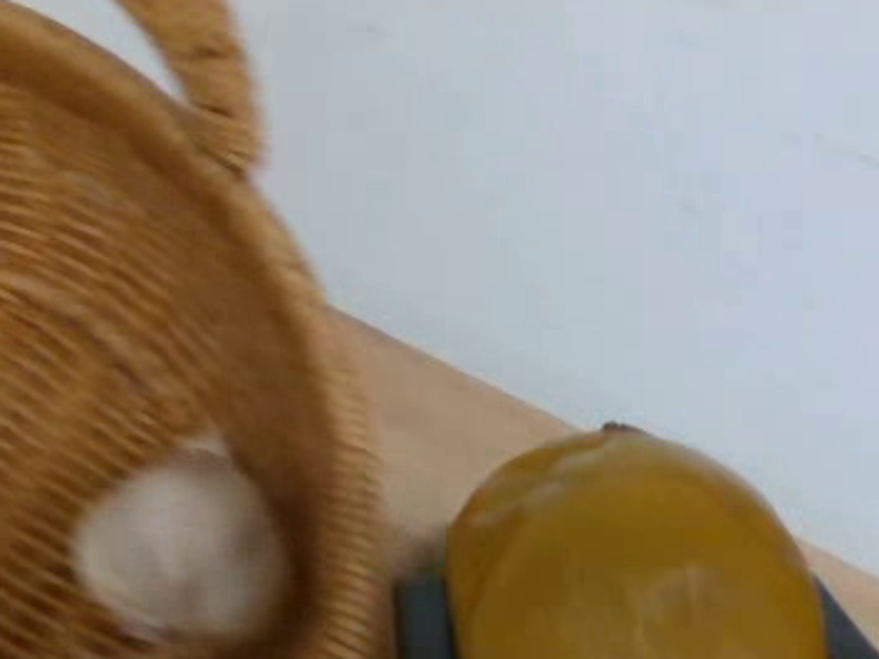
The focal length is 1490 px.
The real width of the mushroom is roughly 4.1 cm.
Judging by eye, the yellow-brown fruit is 15.8 cm from the camera.
The mushroom is at a depth of 32.0 cm.
